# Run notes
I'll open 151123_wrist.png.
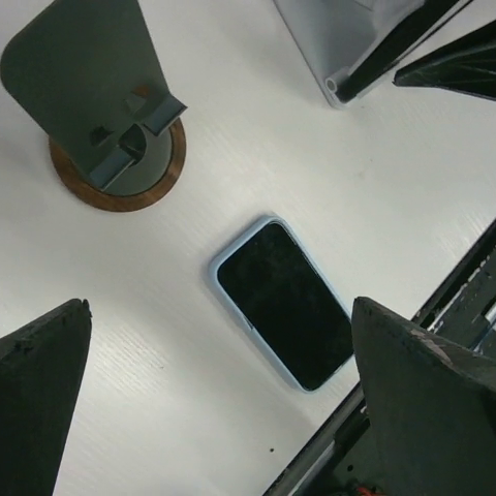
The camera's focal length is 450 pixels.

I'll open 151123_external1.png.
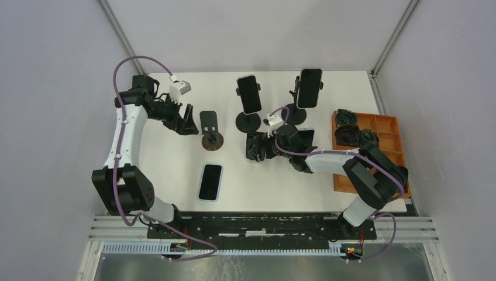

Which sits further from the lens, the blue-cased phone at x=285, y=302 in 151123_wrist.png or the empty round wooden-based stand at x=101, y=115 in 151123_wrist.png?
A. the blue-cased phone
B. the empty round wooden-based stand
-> A.
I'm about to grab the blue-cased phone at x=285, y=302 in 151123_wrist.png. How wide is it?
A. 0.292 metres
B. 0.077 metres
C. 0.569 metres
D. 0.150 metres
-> B.
